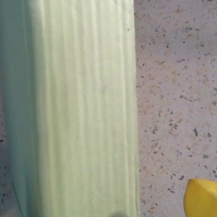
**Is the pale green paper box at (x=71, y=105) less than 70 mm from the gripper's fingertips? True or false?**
true

